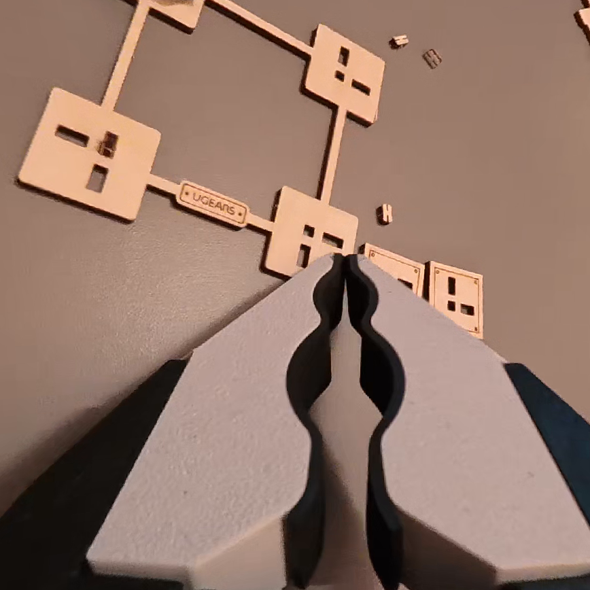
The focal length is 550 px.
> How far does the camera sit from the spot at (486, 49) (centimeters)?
21.2
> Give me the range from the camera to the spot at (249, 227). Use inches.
5.9
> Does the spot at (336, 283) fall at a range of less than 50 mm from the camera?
No
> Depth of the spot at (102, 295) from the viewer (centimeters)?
13.1
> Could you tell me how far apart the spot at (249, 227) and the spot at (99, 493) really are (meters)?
0.089
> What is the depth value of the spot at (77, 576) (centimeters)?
6.4
